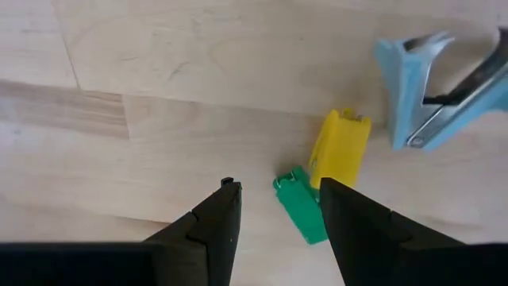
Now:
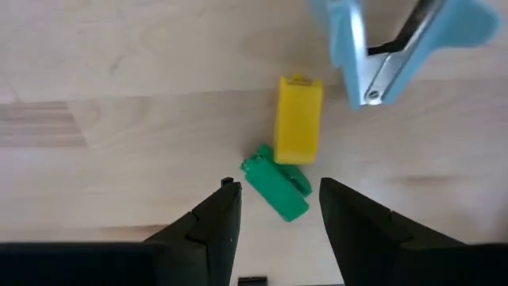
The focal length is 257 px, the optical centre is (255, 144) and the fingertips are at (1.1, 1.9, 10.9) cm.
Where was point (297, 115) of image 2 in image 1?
[342, 147]
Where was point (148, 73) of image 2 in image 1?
[207, 82]
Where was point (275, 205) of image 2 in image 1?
[301, 227]
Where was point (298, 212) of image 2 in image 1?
[320, 237]
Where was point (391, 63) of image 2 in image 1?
[443, 114]
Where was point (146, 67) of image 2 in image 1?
[207, 76]
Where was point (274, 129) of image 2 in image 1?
[313, 154]
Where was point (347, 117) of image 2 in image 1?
[386, 155]
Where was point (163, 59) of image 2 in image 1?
[225, 73]
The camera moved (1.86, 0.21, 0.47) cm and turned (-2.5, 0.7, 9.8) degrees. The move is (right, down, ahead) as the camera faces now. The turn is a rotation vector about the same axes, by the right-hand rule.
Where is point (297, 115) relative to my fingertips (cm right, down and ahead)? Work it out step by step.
Same point in image 1: (342, 147)
Lens distortion: small
Without the rotation = (342, 147) rotated by (2.5, -0.7, -9.8) degrees = (337, 121)
Disparity in x = 337 − 297 = 40 px
Pixels from centre = 337 − 255 = 82 px
Depth = (focal length × move right − pixels from centre × move ahead) / disparity = (257 × 1.86 − 82 × 0.47) / 40 = (478.02 − 38.54) / 40 = 439.48 / 40 = 11.0 cm
Right of the camera = (x − centre x) × depth / focal length = (297 − 255) × 11.0 / 257 = 1.8 cm
Down from the camera = (y − centre y) × depth / focal length = (115 − 144) × 11.0 / 257 = -1.2 cm
From the fingertips = (right, down, depth) − fingertips = (1.8, -1.2, 11.0) − (1.1, 1.9, 10.9) = (0.7, -3.1, 0.1) cm
Between the fingers? no
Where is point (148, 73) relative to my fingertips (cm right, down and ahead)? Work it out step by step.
Same point in image 1: (207, 82)
Lens distortion: small
Without the rotation = (207, 82) rotated by (2.5, -0.7, -9.8) degrees = (192, 79)
Disparity in x = 192 − 148 = 44 px
Pixels from centre = 192 − 255 = -63 px
Depth = (focal length × move right − pixels from centre × move ahead) / disparity = (257 × 1.86 − (-63) × 0.47) / 44 = (478.02 − (-29.61)) / 44 = 507.63 / 44 = 11.5 cm
Right of the camera = (x − centre x) × depth / focal length = (148 − 255) × 11.5 / 257 = -4.8 cm
Down from the camera = (y − centre y) × depth / focal length = (73 − 144) × 11.5 / 257 = -3.2 cm
From the fingertips = (right, down, depth) − fingertips = (-4.8, -3.2, 11.5) − (1.1, 1.9, 10.9) = (-5.9, -5.1, 0.6) cm
Between the fingers? no
